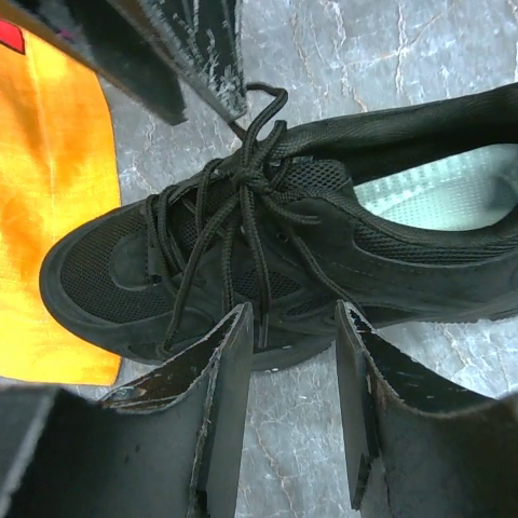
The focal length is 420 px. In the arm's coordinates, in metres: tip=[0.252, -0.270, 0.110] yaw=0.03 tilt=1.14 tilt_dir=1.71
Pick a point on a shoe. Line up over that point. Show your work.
Shoe: at (447, 210)
Where the gripper would land: (314, 323)
Error right in the image ≈ 0.061 m
Error up in the image ≈ 0.052 m
Image right, in the arm's axes = (cos(yaw), sin(yaw)) = (cos(0.03), sin(0.03)) = (1.000, 0.030)
Image up, in the arm's axes = (-sin(yaw), cos(yaw)) = (-0.030, 1.000)
Move = error right · image right + error up · image up = 0.061 · (1.000, 0.030) + 0.052 · (-0.030, 1.000) = (0.059, 0.054) m
New position = tip + move = (0.252, -0.270) + (0.059, 0.054) = (0.311, -0.216) m
Length of the move = √(0.059² + 0.054²) = 0.080 m
Already lined up (within 0.02 m)? 0.080 ≥ 0.02, so no
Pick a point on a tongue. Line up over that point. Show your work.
Tongue: at (308, 173)
Where the gripper would land: (314, 323)
Error right in the image ≈ 0.007 m
Error up in the image ≈ 0.053 m
Image right, in the arm's axes = (cos(yaw), sin(yaw)) = (cos(0.03), sin(0.03)) = (1.000, 0.030)
Image up, in the arm's axes = (-sin(yaw), cos(yaw)) = (-0.030, 1.000)
Move = error right · image right + error up · image up = 0.007 · (1.000, 0.030) + 0.053 · (-0.030, 1.000) = (0.005, 0.053) m
New position = tip + move = (0.252, -0.270) + (0.005, 0.053) = (0.257, -0.217) m
Length of the move = √(0.005² + 0.053²) = 0.053 m
Already lined up (within 0.02 m)? 0.053 ≥ 0.02, so no
